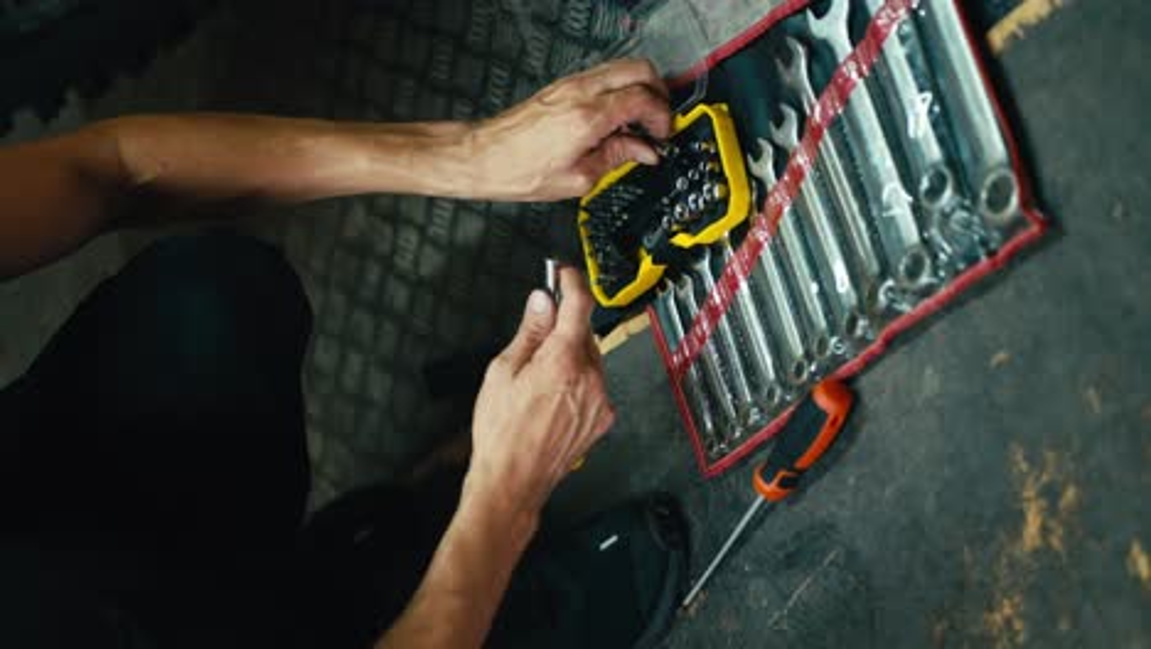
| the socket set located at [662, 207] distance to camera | 1039 millimetres |
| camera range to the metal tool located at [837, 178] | 941 millimetres |
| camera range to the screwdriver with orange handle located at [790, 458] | 982 millimetres |
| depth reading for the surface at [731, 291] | 1042 millimetres |
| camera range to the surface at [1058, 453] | 869 millimetres |
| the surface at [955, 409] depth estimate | 922 millimetres |
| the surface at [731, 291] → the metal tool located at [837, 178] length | 137 millimetres |
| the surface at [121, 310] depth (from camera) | 1042 millimetres |
